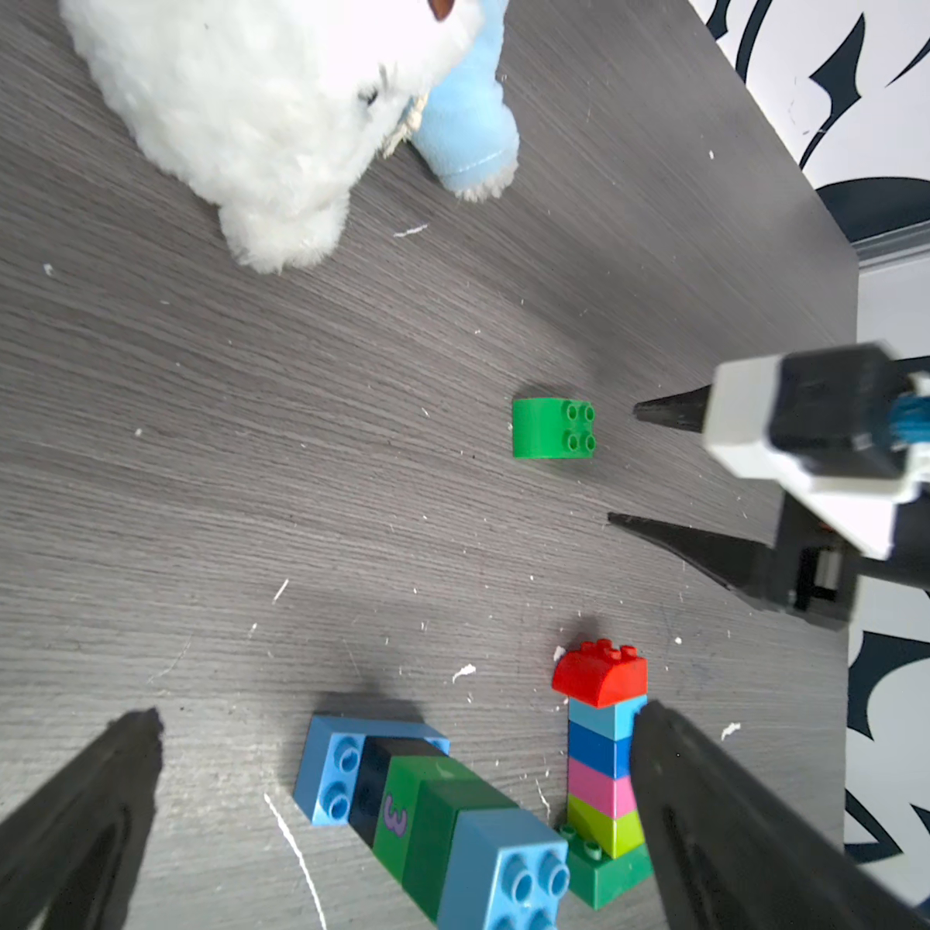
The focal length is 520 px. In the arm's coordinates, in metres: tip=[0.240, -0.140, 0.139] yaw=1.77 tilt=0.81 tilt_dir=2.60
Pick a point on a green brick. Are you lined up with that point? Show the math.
Green brick: pixel (446, 799)
Going straight down, the gripper lands at: (200, 619)
Gap right in the image ≈ 0.064 m
Gap up in the image ≈ -0.053 m
Image right, in the arm's axes = (cos(yaw), sin(yaw)) = (cos(1.77), sin(1.77)) = (-0.198, 0.980)
Image up, in the arm's axes = (-sin(yaw), cos(yaw)) = (-0.980, -0.198)
Move = gap right · image right + gap up · image up = 0.064 · (-0.198, 0.980) + (-0.053) · (-0.980, -0.198) = (0.039, 0.073) m
Target = tip + move = (0.240, -0.140) + (0.039, 0.073) = (0.279, -0.067) m
Distance to move = √(0.039² + 0.073²) = 0.083 m
Lined up (within 0.02 m)? 0.083 ≥ 0.02, so no
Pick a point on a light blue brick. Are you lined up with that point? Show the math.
Light blue brick: pixel (611, 721)
Going straight down, the gripper lands at: (200, 619)
Gap right in the image ≈ 0.216 m
Gap up in the image ≈ -0.074 m
Image right, in the arm's axes = (cos(yaw), sin(yaw)) = (cos(1.77), sin(1.77)) = (-0.198, 0.980)
Image up, in the arm's axes = (-sin(yaw), cos(yaw)) = (-0.980, -0.198)
Move = gap right · image right + gap up · image up = 0.216 · (-0.198, 0.980) + (-0.074) · (-0.980, -0.198) = (0.030, 0.226) m
Target = tip + move = (0.240, -0.140) + (0.030, 0.226) = (0.270, 0.086) m
Distance to move = √(0.030² + 0.226²) = 0.228 m
Lined up (within 0.02 m)? 0.228 ≥ 0.02, so no
